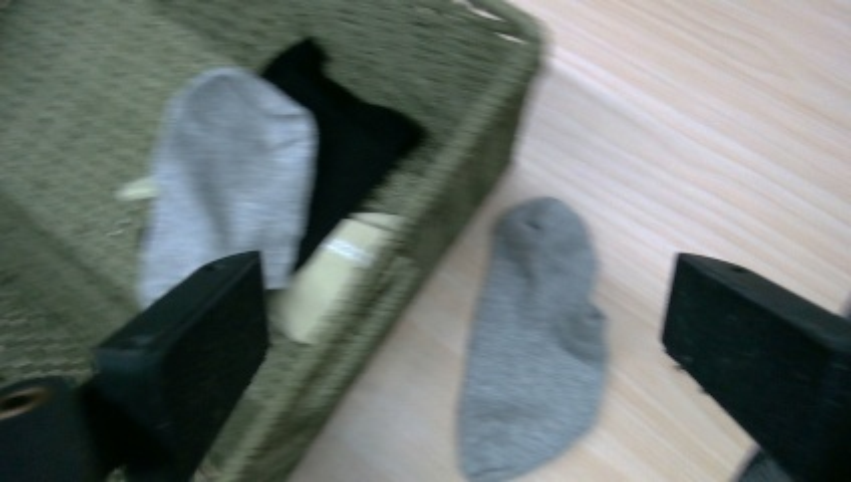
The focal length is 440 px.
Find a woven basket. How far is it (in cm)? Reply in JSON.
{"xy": [436, 57], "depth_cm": 20.3}
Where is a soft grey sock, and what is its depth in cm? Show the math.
Location: (536, 358)
Edges: (471, 333), (604, 354)
Size in pixels = √((604 - 471)² + (354 - 333)²) = 135 px
Real size ≈ 7.4 cm
Distance = focal length · real size / size in pixels = 440 · 7.4 / 135 = 24.1 cm
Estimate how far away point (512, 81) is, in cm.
14.1
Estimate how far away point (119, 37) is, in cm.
30.5
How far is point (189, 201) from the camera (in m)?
0.208
